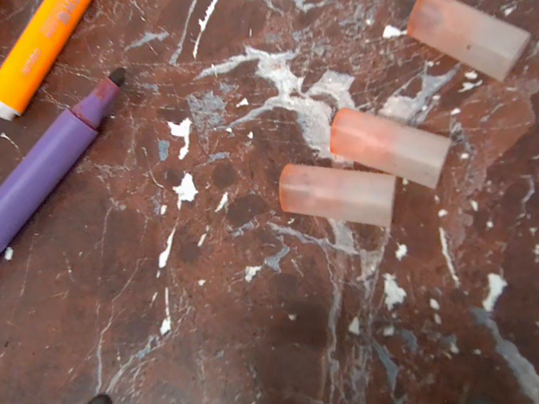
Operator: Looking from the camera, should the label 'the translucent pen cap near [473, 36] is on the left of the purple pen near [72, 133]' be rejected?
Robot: yes
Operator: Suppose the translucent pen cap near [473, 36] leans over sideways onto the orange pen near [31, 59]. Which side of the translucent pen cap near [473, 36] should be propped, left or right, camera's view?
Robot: left
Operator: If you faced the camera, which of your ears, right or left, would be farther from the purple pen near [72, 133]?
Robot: left
